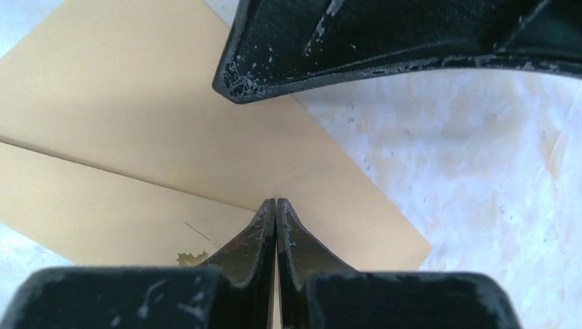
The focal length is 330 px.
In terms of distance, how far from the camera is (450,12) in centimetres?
8.0

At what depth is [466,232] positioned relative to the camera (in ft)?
0.727

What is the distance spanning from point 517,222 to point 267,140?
0.211 m

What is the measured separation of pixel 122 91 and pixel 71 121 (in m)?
0.021

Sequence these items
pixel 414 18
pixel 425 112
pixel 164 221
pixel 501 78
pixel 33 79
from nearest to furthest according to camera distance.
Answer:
pixel 414 18 → pixel 33 79 → pixel 164 221 → pixel 425 112 → pixel 501 78

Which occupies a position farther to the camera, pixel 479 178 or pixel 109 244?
pixel 479 178

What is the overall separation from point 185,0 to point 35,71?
6.0 cm

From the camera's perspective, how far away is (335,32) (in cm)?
9.1

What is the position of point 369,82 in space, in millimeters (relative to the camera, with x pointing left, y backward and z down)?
(-41, -171, -43)

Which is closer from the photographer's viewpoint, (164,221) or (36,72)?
(36,72)

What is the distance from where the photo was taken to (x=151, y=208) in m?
0.134

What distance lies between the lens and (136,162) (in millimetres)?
129

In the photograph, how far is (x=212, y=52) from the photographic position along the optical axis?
0.135 m

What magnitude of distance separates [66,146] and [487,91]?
23.2 cm

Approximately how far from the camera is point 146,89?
4.98 inches

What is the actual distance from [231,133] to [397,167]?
0.098m

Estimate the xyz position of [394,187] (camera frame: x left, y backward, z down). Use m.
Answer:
(-0.059, -0.188, 0.013)

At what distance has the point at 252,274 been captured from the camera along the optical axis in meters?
0.067

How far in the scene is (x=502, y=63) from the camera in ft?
0.251

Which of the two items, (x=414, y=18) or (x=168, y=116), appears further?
(x=168, y=116)

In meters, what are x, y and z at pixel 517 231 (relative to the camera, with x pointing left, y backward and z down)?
(-0.170, -0.247, 0.050)

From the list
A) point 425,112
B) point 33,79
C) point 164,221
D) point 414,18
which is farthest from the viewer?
point 425,112

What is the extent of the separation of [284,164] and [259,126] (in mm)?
22
